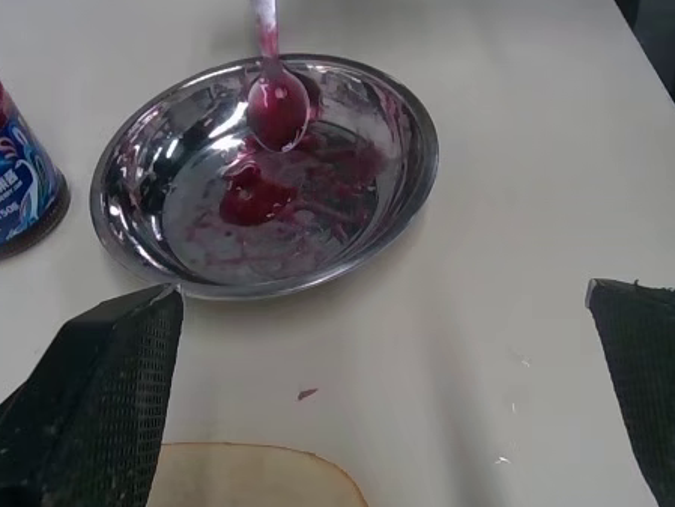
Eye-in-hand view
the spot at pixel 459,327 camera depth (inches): 8.4
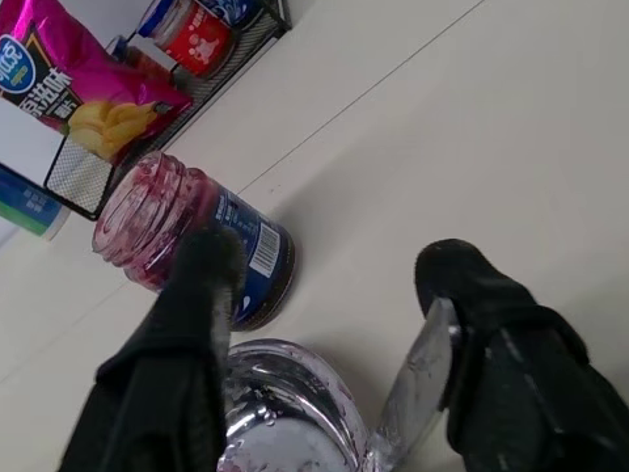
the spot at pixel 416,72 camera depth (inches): 10.8
